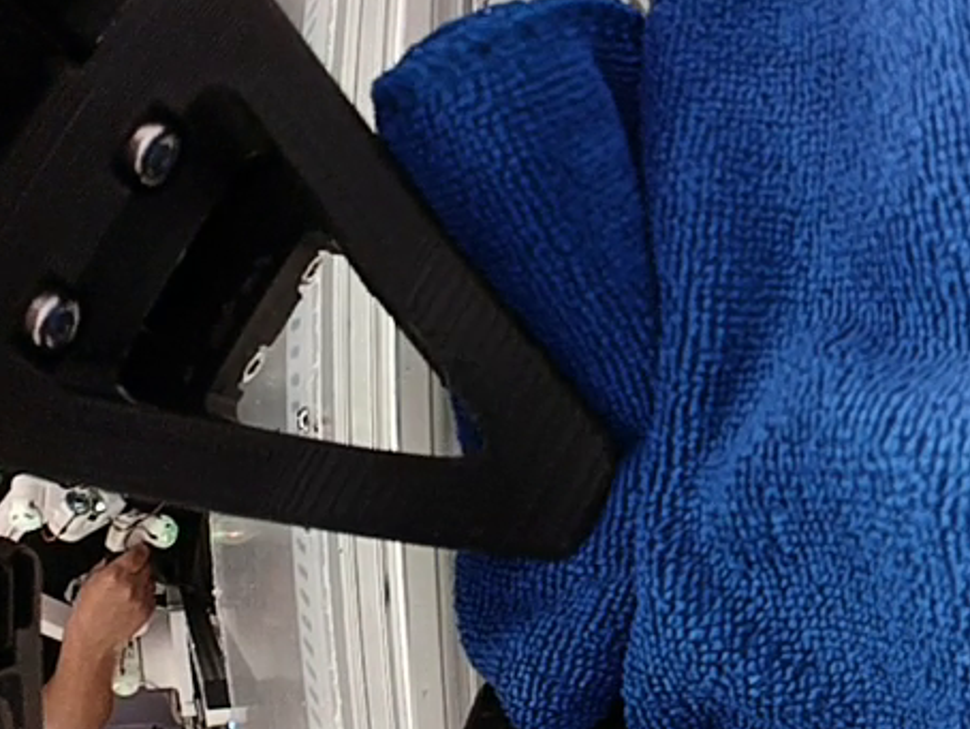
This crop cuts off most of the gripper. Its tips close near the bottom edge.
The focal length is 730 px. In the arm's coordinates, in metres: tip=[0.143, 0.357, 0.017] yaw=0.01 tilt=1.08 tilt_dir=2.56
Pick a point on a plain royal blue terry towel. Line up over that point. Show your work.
Plain royal blue terry towel: at (857, 223)
Where the gripper would land: (585, 701)
Offset right in the image: about 0.045 m
Offset up in the image: about 0.060 m
Image right, in the arm's axes = (cos(yaw), sin(yaw)) = (cos(0.01), sin(0.01)) = (1.000, 0.010)
Image up, in the arm's axes = (-sin(yaw), cos(yaw)) = (-0.010, 1.000)
Move = offset right * image right + offset up * image up = 0.045 * (1.000, 0.010) + 0.060 * (-0.010, 1.000) = (0.044, 0.060) m
Goal = tip + move = (0.143, 0.357) + (0.044, 0.060) = (0.187, 0.417) m
Distance to move = sqrt(0.044^2 + 0.060^2) = 0.074 m
Lined up before the move (within 0.02 m)? 0.074 >= 0.02, so no
